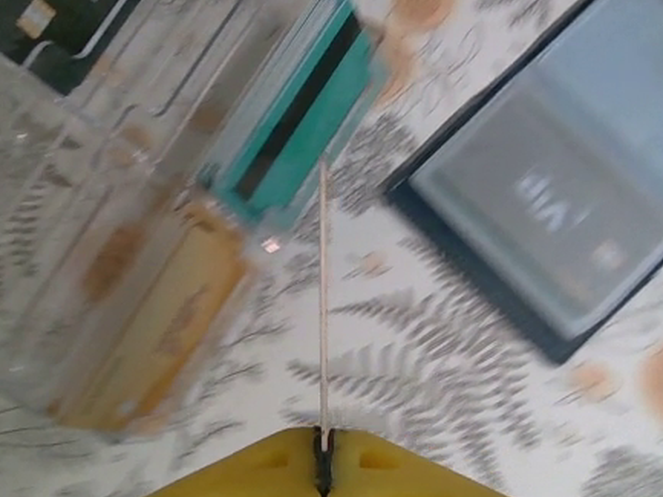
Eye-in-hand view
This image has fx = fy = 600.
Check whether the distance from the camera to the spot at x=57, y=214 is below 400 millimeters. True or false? True.
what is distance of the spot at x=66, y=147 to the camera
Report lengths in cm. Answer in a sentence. Seen from the camera, the spot at x=66, y=147 lies at a depth of 28.0 centimeters.
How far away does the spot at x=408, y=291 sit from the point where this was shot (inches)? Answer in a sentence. Relative to the camera, the spot at x=408, y=291 sits at a depth of 10.2 inches.
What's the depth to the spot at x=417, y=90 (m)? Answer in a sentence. From the lens, the spot at x=417, y=90 is about 0.272 meters away.
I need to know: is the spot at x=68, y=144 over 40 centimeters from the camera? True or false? False.
